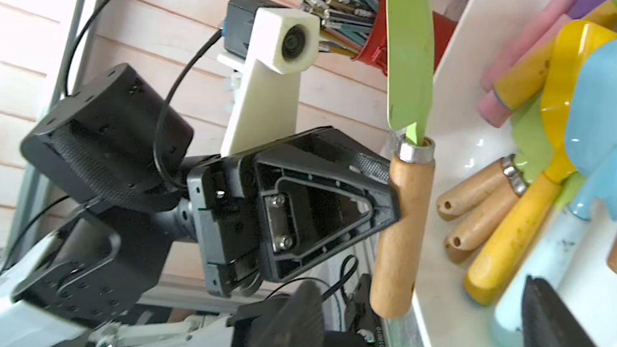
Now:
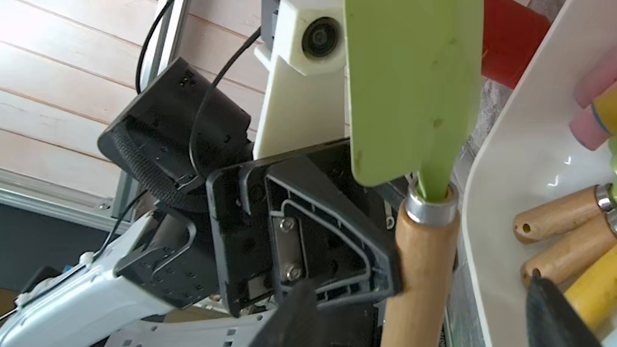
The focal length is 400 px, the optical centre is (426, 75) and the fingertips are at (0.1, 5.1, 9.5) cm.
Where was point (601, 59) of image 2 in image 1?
[500, 51]
